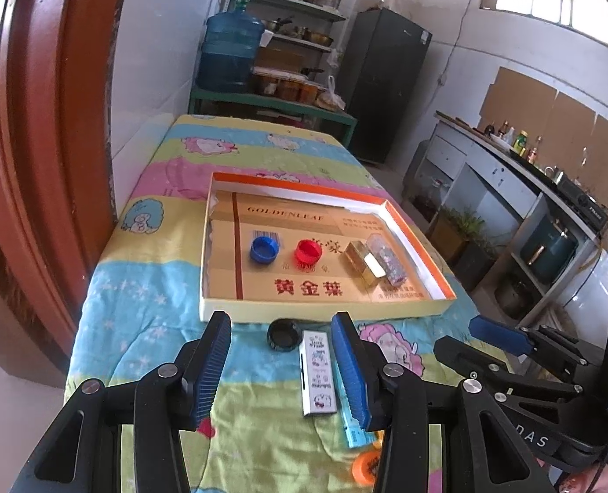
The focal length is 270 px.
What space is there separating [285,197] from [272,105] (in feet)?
2.924

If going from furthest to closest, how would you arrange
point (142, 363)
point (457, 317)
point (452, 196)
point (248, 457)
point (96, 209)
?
point (452, 196) > point (457, 317) > point (96, 209) > point (142, 363) > point (248, 457)

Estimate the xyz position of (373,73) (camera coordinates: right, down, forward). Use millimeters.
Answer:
(600, -1418, 1866)

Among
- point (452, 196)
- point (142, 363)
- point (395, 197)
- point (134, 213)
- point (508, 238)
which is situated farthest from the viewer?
point (395, 197)

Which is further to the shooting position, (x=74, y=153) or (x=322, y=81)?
(x=322, y=81)

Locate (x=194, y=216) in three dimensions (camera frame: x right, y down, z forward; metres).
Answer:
(-0.136, -0.038, 0.319)

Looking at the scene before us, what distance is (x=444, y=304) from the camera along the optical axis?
0.296 metres

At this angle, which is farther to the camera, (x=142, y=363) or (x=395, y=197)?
(x=395, y=197)

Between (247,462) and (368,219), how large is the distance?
38.8 centimetres

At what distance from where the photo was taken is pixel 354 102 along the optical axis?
201.1cm

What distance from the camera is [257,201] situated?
0.384 m

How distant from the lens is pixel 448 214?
4.617 ft

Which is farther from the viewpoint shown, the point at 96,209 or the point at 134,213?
the point at 134,213

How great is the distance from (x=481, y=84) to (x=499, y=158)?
1.037 metres

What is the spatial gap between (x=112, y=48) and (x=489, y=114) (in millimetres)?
2181

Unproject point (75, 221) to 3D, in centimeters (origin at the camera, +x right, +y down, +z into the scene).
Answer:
(-21.0, -2.3, 18.5)

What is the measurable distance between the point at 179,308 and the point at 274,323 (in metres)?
0.086

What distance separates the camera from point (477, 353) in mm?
131

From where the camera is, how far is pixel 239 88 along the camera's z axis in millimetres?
1039

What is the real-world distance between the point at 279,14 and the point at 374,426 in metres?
2.634

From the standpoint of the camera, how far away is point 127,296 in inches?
8.07

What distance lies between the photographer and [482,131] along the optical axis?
156.0 cm

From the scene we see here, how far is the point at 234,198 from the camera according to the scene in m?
0.374
